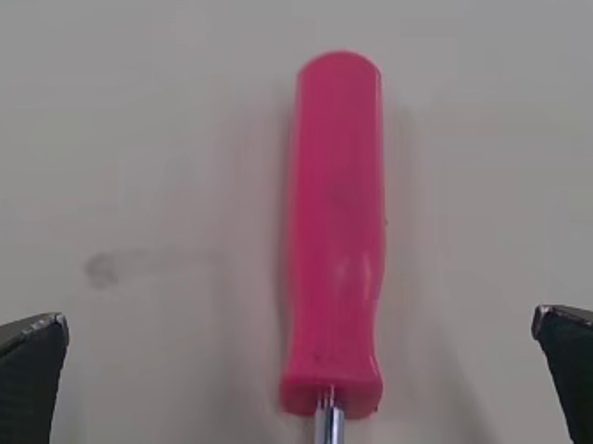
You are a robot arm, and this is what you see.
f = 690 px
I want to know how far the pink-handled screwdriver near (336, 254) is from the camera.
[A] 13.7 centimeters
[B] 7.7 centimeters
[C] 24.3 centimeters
A
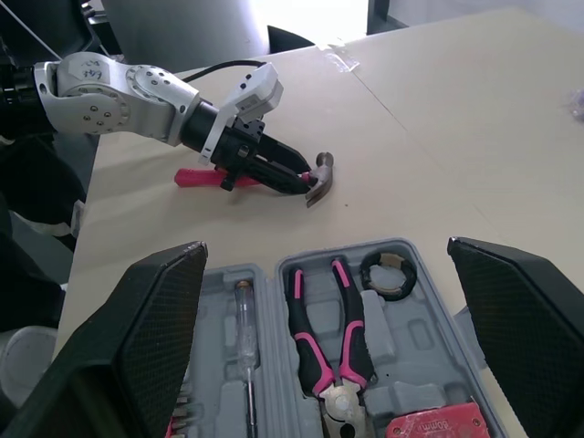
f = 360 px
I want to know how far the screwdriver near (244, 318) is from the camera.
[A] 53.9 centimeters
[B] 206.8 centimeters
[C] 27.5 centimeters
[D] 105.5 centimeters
C
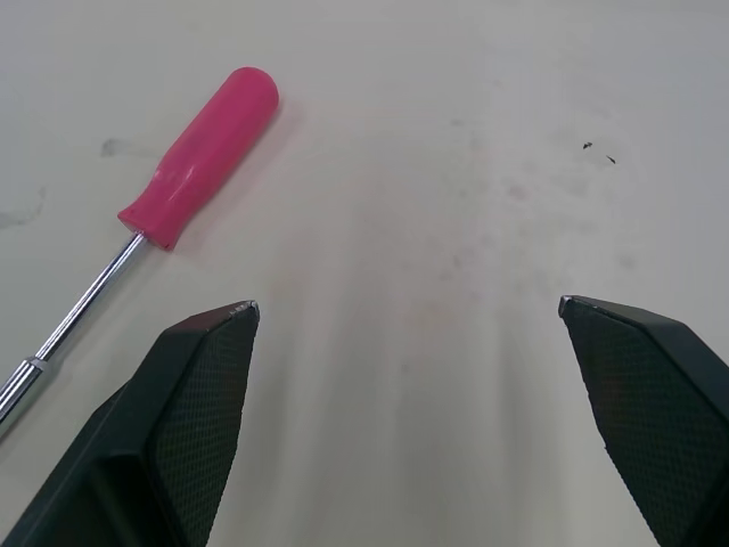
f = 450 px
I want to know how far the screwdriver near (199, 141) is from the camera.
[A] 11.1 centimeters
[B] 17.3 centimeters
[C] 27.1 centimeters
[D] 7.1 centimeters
B
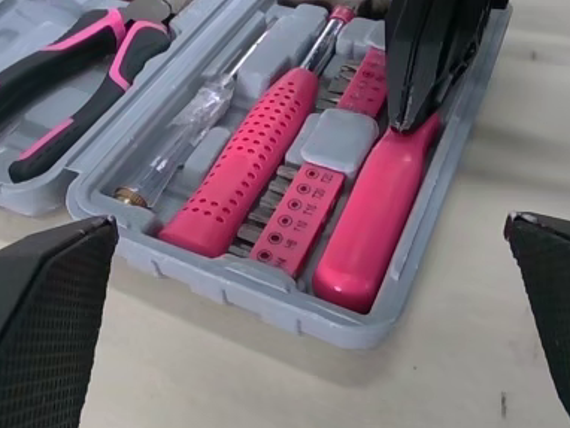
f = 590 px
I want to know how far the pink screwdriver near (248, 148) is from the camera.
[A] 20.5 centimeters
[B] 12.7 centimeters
A
